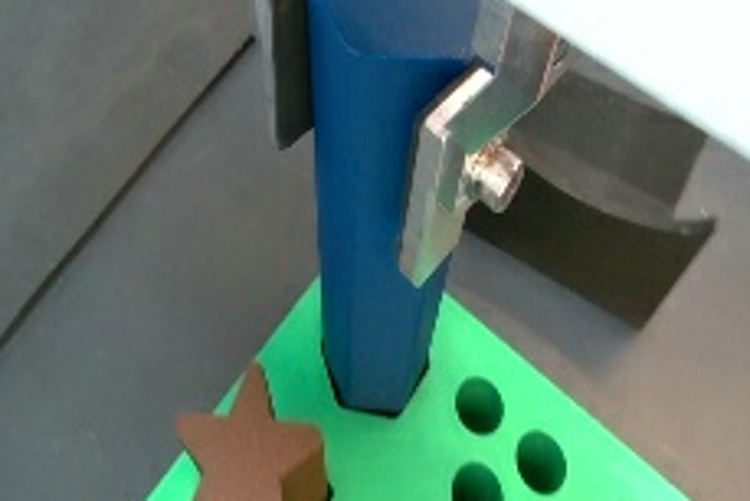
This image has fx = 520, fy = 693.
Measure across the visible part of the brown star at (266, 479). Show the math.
Physical span ≈ 4.7 cm
Opposite edges: (201, 483), (325, 476)
Span in the image = √((325 - 201)² + (483 - 476)²) = 124 px
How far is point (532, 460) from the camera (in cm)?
24.7
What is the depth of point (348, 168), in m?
0.14
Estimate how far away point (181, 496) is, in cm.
22.4
